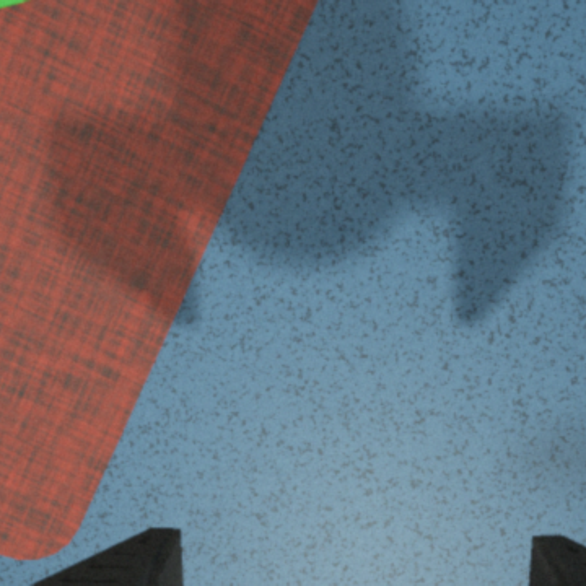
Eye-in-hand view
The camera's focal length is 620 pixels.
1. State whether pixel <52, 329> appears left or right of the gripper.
left
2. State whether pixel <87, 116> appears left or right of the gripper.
left
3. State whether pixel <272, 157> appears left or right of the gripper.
left
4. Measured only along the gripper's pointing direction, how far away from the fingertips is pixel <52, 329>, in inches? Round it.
2 in
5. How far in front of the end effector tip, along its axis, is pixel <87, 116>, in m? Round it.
0.06 m
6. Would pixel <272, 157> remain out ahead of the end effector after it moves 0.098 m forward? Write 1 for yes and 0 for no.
0
